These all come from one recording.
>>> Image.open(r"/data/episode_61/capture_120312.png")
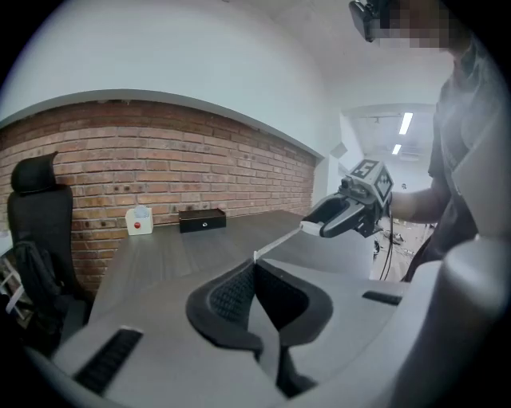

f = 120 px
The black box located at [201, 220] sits 0.583 m from the camera.
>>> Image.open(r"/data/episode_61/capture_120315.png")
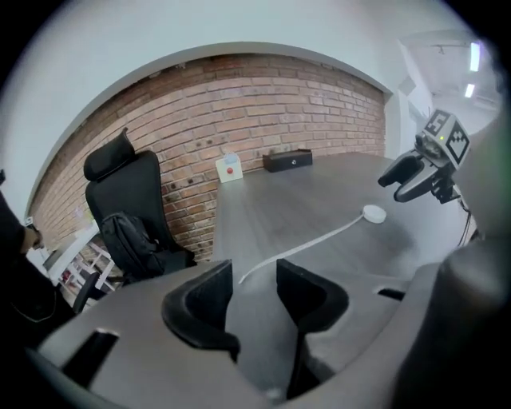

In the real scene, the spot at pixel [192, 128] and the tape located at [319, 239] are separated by 0.726 m, point to point.
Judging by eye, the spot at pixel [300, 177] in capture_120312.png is 1.373 m from the camera.
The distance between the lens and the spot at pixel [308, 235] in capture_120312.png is 0.622 m.
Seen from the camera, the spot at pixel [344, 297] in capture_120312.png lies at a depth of 0.224 m.
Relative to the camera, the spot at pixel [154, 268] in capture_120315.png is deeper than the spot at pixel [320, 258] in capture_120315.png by 0.229 m.
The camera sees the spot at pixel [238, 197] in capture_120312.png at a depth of 0.882 m.
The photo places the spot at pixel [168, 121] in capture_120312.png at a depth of 0.508 m.
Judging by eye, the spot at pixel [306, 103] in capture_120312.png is 1.009 m from the camera.
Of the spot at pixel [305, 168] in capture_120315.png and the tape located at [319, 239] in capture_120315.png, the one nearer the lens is the tape located at [319, 239] in capture_120315.png.
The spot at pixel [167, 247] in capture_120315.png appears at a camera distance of 0.433 m.
